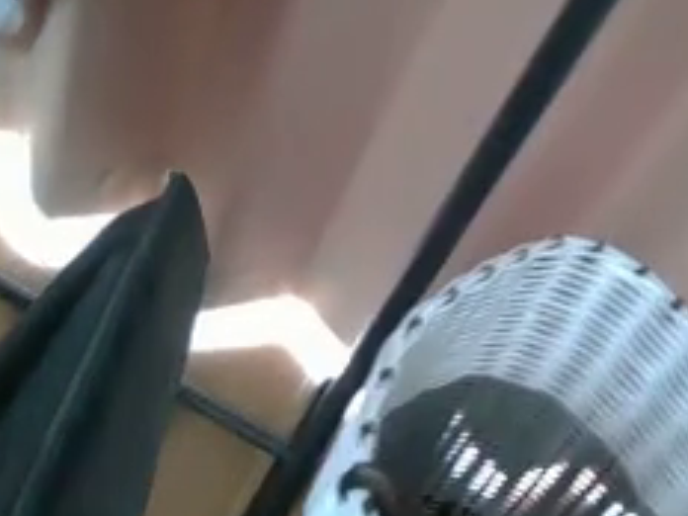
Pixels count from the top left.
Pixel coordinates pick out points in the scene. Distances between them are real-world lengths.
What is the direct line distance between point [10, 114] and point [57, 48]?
Approx. 12.1 centimeters.
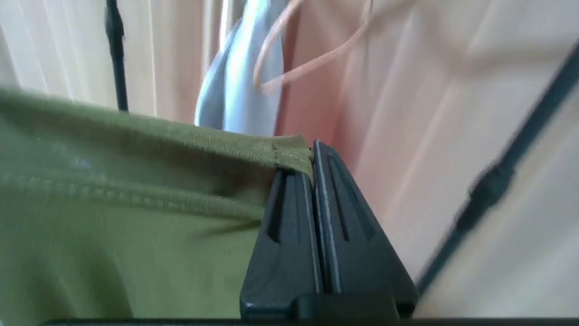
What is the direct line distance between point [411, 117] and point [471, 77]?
Approx. 11.7 centimeters.
